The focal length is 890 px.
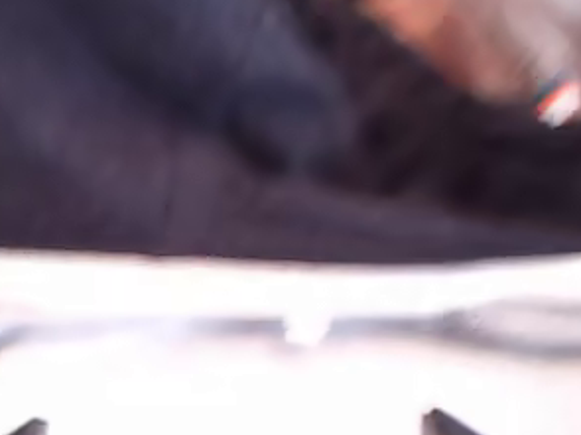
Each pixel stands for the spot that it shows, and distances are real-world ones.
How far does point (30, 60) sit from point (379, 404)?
160mm

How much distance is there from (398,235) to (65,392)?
0.123m

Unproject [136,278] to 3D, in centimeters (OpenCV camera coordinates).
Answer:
(-5.0, 2.0, 28.8)

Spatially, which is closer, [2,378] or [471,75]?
[2,378]

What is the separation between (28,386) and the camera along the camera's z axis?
0.905 feet

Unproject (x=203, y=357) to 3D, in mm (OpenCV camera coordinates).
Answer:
(-29, 47, 299)

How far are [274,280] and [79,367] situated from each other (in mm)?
71

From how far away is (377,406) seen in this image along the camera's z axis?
0.993 feet

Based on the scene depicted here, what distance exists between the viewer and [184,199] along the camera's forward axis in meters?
0.290

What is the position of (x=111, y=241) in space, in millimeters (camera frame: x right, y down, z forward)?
(-57, 8, 282)

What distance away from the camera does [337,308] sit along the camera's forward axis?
0.309 m

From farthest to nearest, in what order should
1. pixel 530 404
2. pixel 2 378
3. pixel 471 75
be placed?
pixel 471 75 → pixel 530 404 → pixel 2 378

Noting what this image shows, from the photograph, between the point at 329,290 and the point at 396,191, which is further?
the point at 396,191

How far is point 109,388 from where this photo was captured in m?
0.281

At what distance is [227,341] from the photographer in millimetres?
307

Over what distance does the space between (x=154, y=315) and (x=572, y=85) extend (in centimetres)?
20.2

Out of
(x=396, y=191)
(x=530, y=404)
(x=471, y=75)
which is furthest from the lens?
(x=471, y=75)

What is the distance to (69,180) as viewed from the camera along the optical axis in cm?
27.0

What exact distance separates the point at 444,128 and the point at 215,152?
0.122m

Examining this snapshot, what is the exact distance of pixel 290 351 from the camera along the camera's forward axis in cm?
31.1

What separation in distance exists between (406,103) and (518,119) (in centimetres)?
4.8

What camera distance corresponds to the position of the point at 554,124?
1.156 feet

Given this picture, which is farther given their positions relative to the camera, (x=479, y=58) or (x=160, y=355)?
(x=479, y=58)
